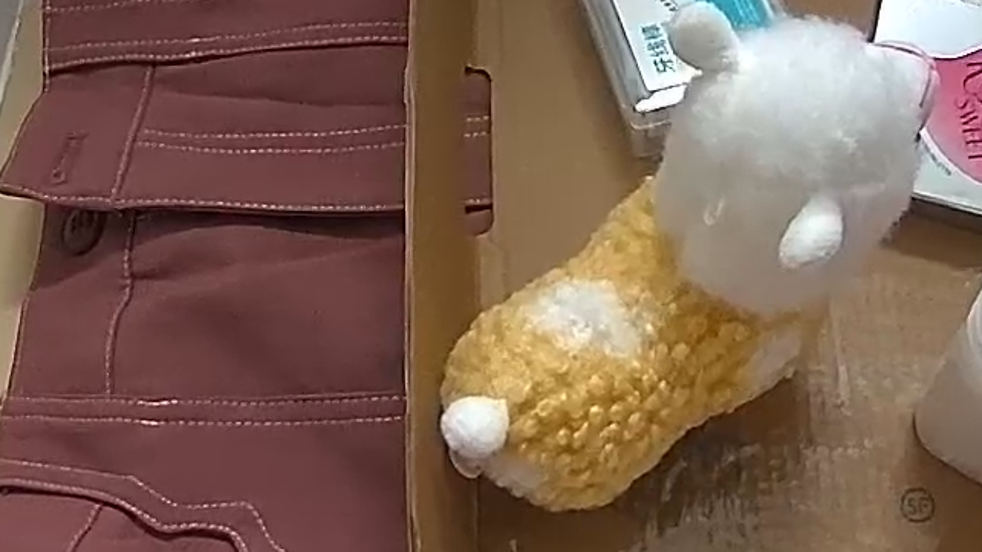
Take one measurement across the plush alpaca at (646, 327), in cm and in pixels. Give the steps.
True size ≈ 12.4 cm
Edges: (531, 500), (846, 27)
Size in pixels = √((846 − 531)² + (500 − 27)²) = 568 px
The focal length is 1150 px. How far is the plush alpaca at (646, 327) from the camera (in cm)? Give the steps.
Depth = focal length × true size ÷ size in pixels = 1150 × 12.4 ÷ 568 = 25.1 cm
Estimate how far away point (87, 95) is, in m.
0.358
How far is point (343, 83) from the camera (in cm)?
35.7
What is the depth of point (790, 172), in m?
0.216
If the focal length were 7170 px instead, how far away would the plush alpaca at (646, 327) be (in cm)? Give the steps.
Depth = focal length × true size ÷ size in pixels = 7170 × 12.4 ÷ 568 = 156.5 cm
